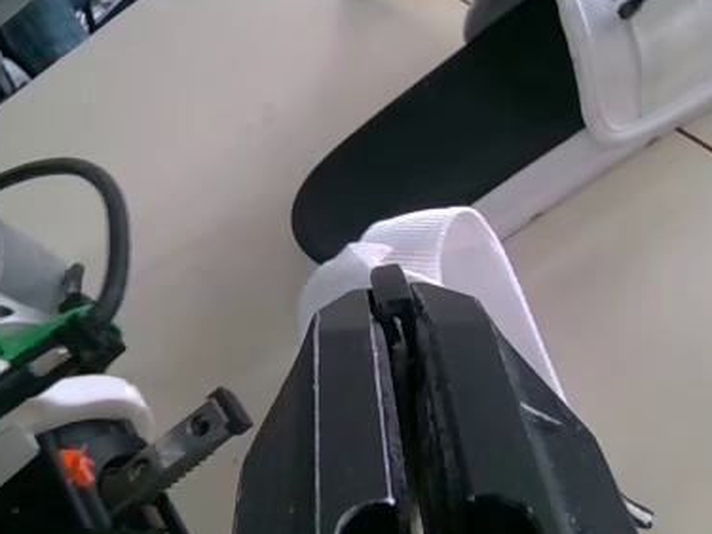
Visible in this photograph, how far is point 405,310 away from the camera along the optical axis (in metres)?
0.09

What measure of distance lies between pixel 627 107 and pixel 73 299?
19.7cm

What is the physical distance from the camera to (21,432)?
0.15m

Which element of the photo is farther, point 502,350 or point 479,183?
point 479,183

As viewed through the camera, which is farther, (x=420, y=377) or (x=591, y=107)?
(x=591, y=107)

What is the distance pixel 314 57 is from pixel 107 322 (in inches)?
11.49

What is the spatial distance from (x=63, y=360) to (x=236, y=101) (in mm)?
302

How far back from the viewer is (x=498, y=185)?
270mm

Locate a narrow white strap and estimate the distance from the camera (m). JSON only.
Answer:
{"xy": [433, 244], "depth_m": 0.142}

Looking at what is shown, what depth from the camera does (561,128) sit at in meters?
0.27

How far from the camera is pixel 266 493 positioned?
0.214 feet

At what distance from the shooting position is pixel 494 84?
297 mm

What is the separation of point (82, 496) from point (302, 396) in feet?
0.41

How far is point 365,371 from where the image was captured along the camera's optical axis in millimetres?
74

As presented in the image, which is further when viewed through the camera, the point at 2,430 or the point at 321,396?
the point at 2,430

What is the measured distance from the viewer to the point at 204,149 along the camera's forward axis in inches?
16.61

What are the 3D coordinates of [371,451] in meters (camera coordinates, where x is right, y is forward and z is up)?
(0.001, 0.065, -0.016)

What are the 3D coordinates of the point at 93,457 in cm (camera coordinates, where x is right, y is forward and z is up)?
(-6.5, 18.3, -4.7)
